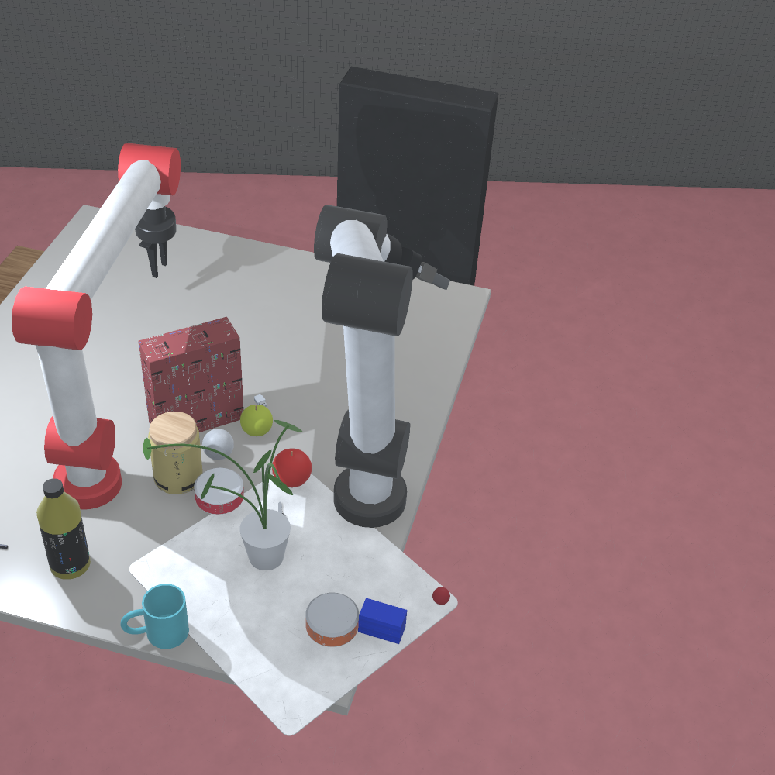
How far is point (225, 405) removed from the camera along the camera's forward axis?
2148 mm

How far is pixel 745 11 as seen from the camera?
382.0cm

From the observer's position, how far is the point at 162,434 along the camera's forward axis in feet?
6.479

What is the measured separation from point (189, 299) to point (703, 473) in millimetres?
1581

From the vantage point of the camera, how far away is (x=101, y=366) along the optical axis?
2279 millimetres

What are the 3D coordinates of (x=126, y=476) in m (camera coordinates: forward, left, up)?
(2.076, 0.466, -0.159)

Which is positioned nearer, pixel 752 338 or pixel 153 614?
pixel 153 614

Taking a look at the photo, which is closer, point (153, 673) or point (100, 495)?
point (100, 495)

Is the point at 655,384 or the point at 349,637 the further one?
the point at 655,384

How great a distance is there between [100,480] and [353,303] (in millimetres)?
688

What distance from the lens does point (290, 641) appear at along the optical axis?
1.838m

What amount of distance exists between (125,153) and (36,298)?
1.620 feet

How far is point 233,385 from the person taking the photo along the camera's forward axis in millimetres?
2124

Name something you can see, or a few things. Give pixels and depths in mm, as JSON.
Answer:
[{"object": "can", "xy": [217, 497], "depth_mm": 2001}]

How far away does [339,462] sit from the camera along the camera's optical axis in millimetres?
1937

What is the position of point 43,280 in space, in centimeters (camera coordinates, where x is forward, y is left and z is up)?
(246.3, 72.8, 22.6)

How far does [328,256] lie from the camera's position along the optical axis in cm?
200.9

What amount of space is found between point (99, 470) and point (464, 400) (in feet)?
5.200
